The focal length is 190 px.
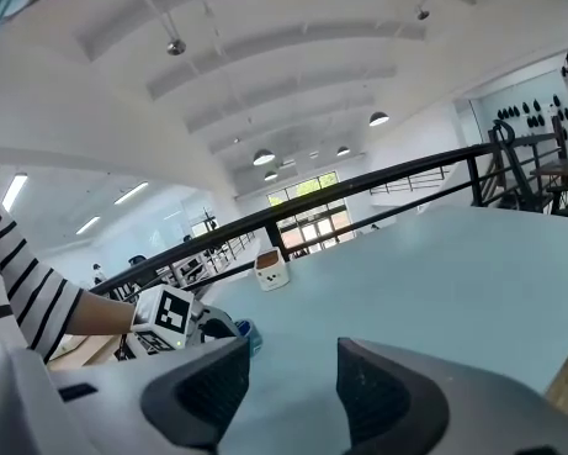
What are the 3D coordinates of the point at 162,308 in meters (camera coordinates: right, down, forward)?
(-0.179, 0.116, 0.229)

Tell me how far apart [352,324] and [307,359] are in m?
0.114

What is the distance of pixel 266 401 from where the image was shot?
21.4 cm

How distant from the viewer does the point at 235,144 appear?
534.4cm

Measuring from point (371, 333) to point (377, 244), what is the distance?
1.517 ft

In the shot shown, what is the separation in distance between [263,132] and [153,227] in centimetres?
417.0

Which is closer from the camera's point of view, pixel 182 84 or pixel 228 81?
pixel 182 84

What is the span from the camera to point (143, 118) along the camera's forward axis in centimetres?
233.9

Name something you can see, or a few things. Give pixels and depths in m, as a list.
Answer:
- tape (248, 332): 0.349 m

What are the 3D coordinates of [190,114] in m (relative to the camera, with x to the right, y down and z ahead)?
(-2.081, -2.565, 3.625)

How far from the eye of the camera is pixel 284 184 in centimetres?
719.1

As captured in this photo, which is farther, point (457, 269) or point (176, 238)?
point (176, 238)

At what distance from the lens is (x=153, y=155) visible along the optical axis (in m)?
2.524

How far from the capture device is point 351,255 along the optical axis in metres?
0.668

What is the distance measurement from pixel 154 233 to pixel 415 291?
5.767m

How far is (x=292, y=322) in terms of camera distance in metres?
0.405

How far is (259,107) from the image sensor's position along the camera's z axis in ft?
14.065

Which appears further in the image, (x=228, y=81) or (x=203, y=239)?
(x=228, y=81)
